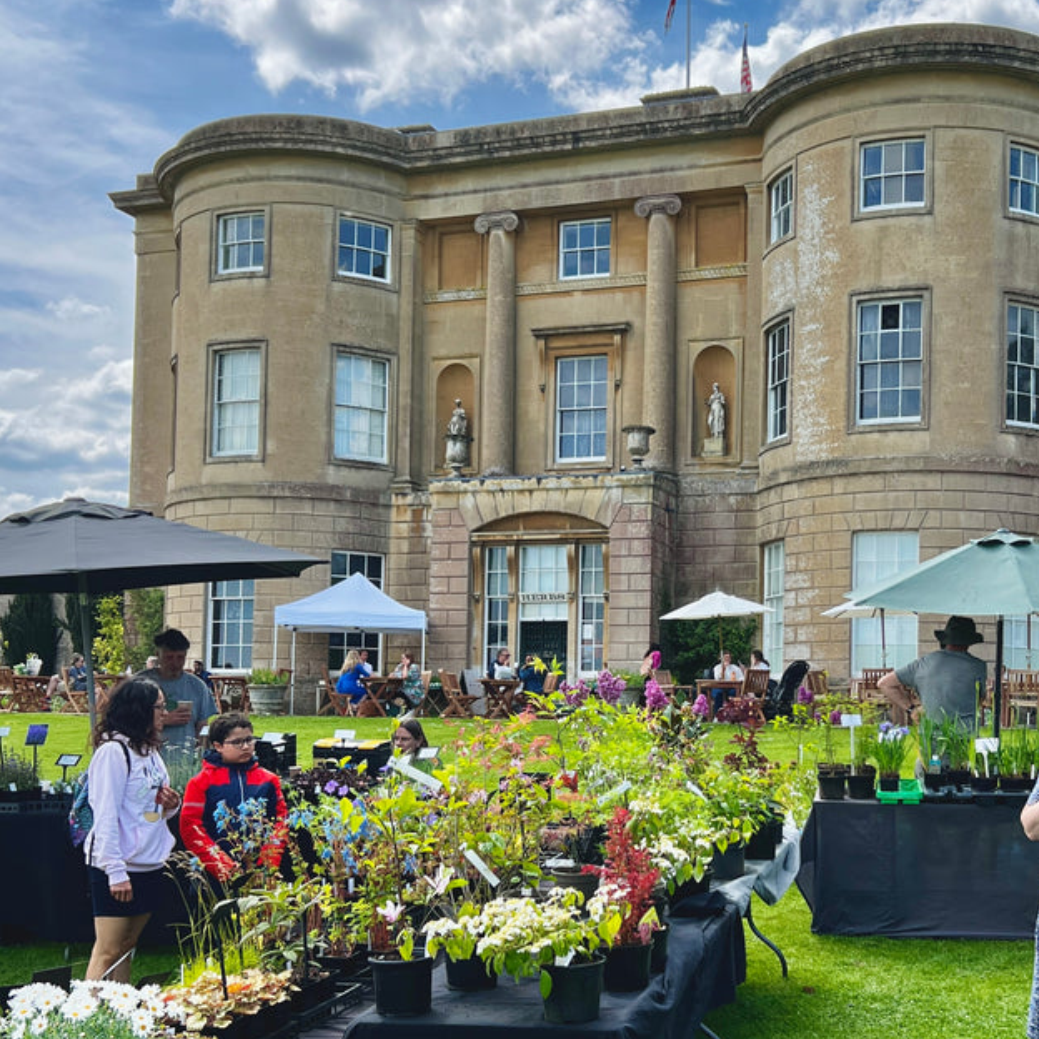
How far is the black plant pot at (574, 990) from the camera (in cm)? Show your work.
Edge pixels: (574, 962), (574, 1023)
Physical size: about 18.0 cm
Apparent size = 1023 - 962 = 61 px
Focal length: about 1250 px
Distance = focal length * physical size / apparent size = 1250 * 18.0 / 61 = 368.9 cm
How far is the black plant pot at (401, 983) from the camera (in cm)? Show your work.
Edge pixels: (369, 966), (434, 966)
Physical size: about 19.4 cm
Apparent size = 434 - 369 = 65 px
Distance = focal length * physical size / apparent size = 1250 * 19.4 / 65 = 373.1 cm
